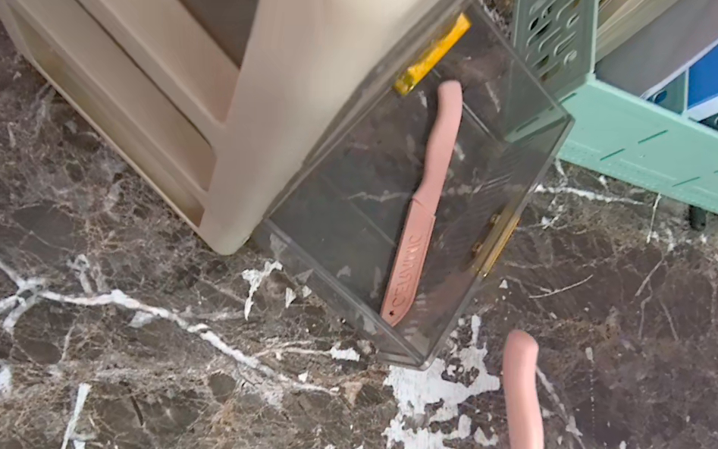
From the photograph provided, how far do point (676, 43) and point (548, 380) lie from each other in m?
0.225

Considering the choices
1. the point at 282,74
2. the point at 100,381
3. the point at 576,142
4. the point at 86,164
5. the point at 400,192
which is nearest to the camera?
the point at 282,74

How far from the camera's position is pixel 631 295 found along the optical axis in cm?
42.7

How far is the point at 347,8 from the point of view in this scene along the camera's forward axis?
0.284 feet

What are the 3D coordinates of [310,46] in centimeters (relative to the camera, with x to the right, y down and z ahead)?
(-0.9, -2.9, 9.8)

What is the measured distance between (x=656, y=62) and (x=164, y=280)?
1.077 feet

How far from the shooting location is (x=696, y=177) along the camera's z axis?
1.372 ft

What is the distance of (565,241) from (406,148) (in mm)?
152

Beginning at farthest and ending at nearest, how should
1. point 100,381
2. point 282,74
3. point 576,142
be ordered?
point 576,142 → point 100,381 → point 282,74

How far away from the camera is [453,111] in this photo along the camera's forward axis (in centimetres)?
37.5

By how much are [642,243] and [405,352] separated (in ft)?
0.855

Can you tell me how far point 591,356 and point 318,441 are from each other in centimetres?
23.4

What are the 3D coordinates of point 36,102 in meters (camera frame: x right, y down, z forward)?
(-0.180, -0.061, 0.301)

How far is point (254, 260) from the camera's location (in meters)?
0.323

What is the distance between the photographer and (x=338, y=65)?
10.1 centimetres

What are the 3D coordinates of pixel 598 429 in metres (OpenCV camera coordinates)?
(0.194, 0.156, 0.391)

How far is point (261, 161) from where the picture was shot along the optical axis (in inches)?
6.29

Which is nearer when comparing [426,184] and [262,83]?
[262,83]

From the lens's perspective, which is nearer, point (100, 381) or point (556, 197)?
point (100, 381)

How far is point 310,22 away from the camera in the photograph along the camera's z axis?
0.092m

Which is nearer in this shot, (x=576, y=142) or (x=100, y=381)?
(x=100, y=381)

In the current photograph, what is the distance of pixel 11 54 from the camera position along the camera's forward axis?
301 mm

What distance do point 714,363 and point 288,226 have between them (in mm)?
405
